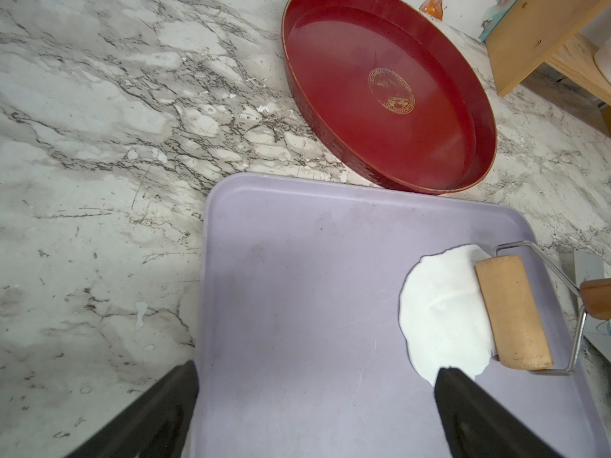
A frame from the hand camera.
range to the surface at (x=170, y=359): 16.5 cm.
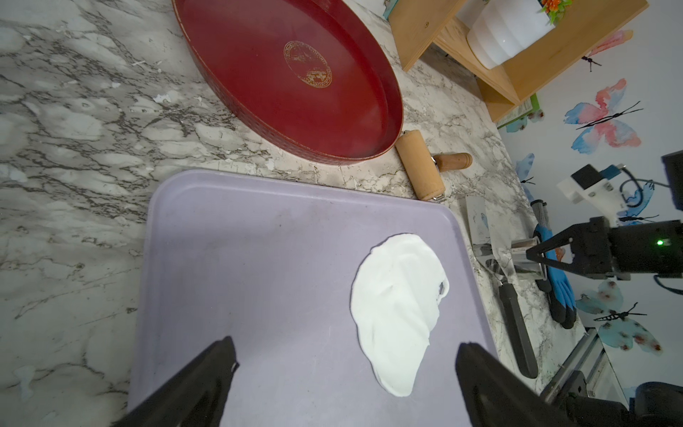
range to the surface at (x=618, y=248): 27.6 cm.
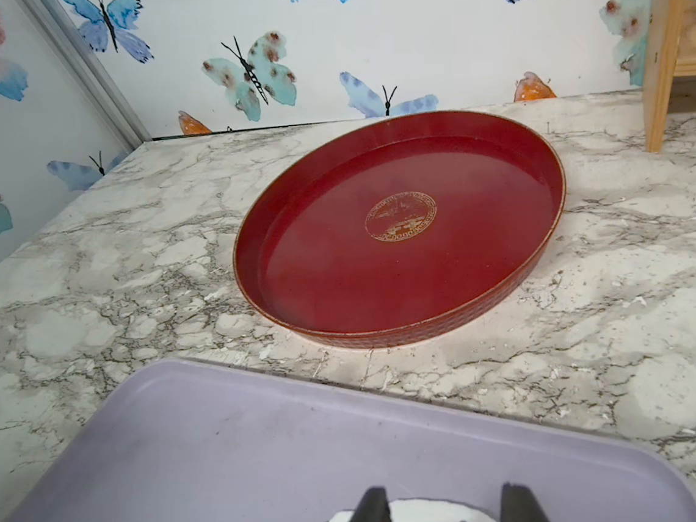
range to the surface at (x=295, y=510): 23.5 cm.
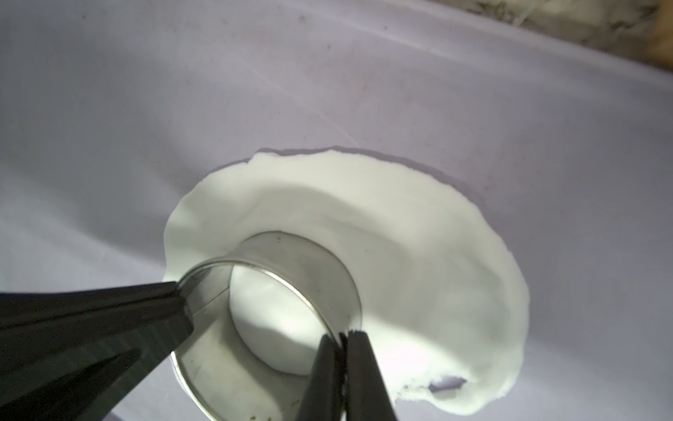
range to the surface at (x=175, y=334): 10.6 cm.
